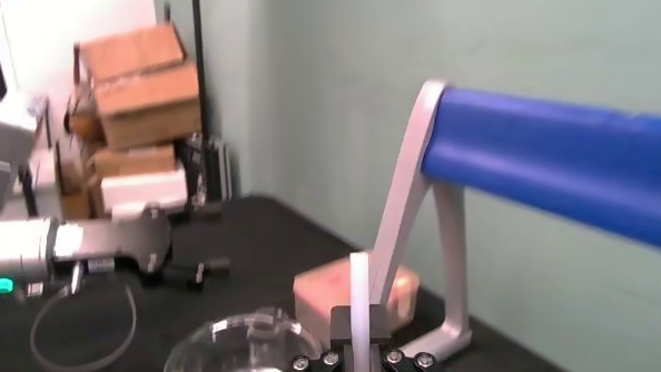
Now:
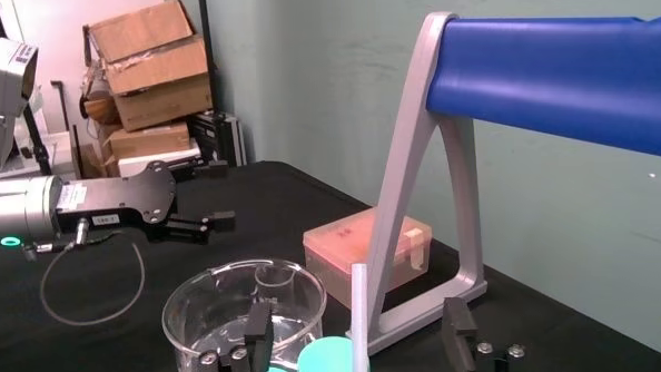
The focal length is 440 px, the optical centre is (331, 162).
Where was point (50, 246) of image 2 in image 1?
[41, 286]
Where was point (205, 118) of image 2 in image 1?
[192, 141]
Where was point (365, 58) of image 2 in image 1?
[356, 95]
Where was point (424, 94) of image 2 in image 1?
[419, 159]
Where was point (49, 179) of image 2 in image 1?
[46, 223]
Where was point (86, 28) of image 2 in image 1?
[77, 48]
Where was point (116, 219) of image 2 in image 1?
[111, 263]
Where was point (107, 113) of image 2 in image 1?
[92, 131]
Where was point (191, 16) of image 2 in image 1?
[184, 40]
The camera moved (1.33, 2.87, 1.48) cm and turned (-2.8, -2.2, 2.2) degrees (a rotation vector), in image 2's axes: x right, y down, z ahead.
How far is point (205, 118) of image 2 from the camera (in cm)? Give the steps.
In image 1: (192, 141)
Lens distortion: small
Corrected for the turn = (192, 141) rotated by (2.8, 2.2, -2.2) degrees = (209, 125)
Shift in y = 125 − 118 = 7 px, too small to triangulate
Depth by eye ≈ 180.6 cm
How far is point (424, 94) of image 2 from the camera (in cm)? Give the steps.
In image 1: (419, 159)
Lens distortion: small
Corrected for the turn = (419, 159) rotated by (2.8, 2.2, -2.2) degrees = (436, 134)
Shift in y = 134 − 94 = 40 px
Pixels from centre = 134 − 162 = -28 px
Depth = (focal length × move down − pixels from centre × move ahead) / shift = (440 × 2.87 − (-28) × 1.48) / 40 = (1262.8 − (-41.44)) / 40 = 1304.24 / 40 = 32.6 cm
